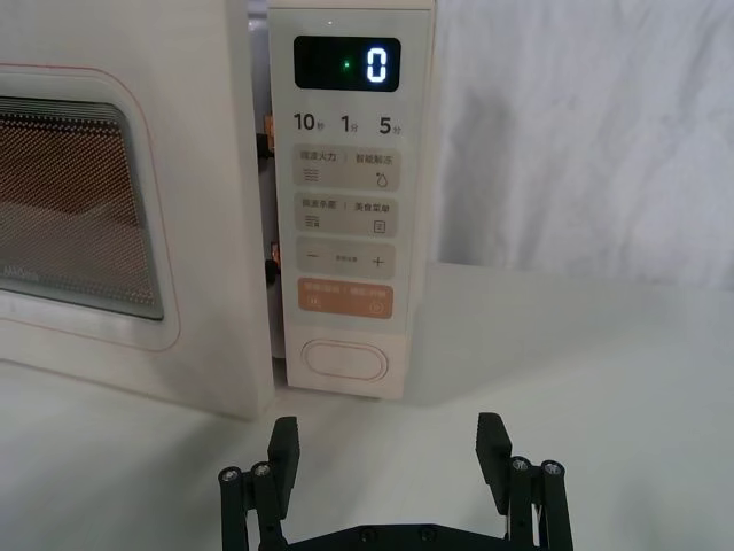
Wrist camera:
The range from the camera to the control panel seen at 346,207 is 251 mm.
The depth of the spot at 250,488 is 147 mm.
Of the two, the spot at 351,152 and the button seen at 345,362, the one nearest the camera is the spot at 351,152.
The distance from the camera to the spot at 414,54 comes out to 213 mm.
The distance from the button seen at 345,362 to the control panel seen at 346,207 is 105 mm.
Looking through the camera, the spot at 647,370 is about 367 mm away.
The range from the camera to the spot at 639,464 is 281 mm.
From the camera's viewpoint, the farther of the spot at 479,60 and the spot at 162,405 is the spot at 479,60.
